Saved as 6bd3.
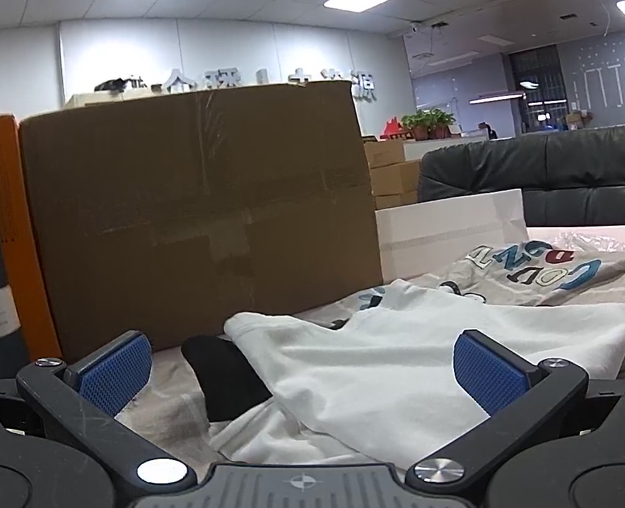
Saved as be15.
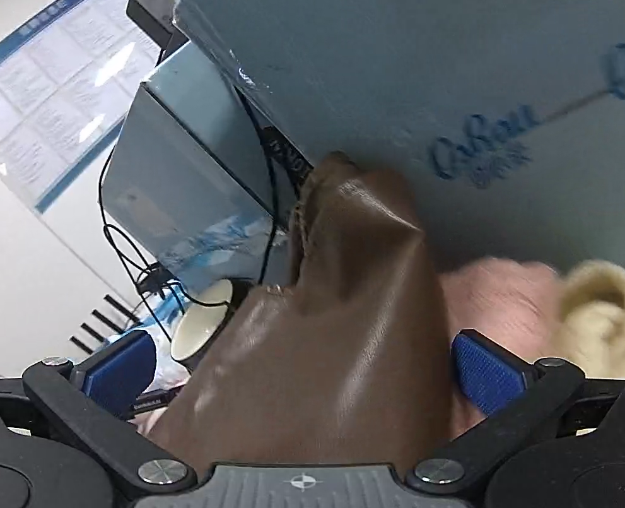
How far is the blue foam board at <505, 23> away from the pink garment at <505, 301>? 97 millimeters.
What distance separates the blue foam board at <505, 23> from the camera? 134 millimeters.
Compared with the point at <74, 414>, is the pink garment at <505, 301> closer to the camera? No.
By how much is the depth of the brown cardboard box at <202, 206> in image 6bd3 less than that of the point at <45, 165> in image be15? 1411 millimeters.
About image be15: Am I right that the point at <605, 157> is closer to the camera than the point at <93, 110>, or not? Yes.
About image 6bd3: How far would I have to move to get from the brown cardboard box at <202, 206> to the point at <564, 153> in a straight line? 1387 millimeters.
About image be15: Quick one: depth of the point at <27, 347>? 1803 millimeters.
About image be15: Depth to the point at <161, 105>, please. 271 millimeters.
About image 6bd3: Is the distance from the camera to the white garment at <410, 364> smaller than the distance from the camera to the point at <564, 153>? Yes.
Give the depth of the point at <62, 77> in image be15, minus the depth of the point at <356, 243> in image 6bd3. 1371 millimeters.
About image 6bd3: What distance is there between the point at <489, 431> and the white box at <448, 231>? 578 millimeters.
